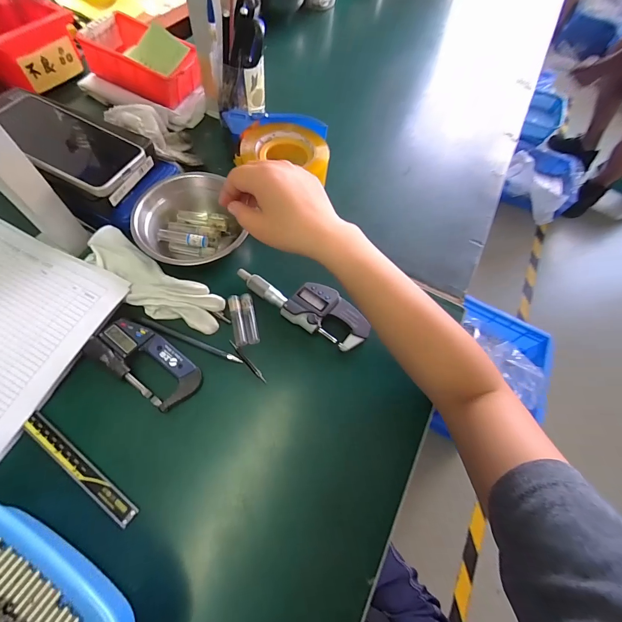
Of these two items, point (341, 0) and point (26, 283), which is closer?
point (26, 283)

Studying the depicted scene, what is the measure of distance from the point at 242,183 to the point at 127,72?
356mm

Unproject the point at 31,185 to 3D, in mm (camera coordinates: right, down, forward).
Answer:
(-261, -117, 303)

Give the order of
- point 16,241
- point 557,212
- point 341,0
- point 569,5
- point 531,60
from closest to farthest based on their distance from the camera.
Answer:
point 16,241
point 531,60
point 341,0
point 557,212
point 569,5

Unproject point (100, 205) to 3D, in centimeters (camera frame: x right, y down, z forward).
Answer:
(-23.5, -11.7, 36.2)

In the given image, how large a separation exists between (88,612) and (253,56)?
51.7 cm

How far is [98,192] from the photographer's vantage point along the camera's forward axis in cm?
32.5

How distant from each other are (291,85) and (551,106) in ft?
4.020

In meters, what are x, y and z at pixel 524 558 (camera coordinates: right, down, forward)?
(0.125, 0.144, 0.190)

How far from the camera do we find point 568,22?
1570 mm

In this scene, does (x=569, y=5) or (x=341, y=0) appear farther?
(x=569, y=5)

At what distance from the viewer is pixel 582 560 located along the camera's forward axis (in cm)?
16.7

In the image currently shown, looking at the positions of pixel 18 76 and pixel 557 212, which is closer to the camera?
pixel 18 76

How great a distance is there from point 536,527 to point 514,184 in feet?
4.489

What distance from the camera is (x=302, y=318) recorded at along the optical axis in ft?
1.142

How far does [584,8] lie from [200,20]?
6.783 ft

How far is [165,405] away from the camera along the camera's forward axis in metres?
0.312

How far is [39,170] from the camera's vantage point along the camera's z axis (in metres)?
0.302

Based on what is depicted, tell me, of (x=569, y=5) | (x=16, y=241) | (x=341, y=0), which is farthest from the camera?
(x=569, y=5)

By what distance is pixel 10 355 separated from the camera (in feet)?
1.024

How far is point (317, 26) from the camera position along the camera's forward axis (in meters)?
0.698

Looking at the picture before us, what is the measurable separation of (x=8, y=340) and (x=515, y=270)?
145.8cm

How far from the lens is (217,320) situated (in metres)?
0.360
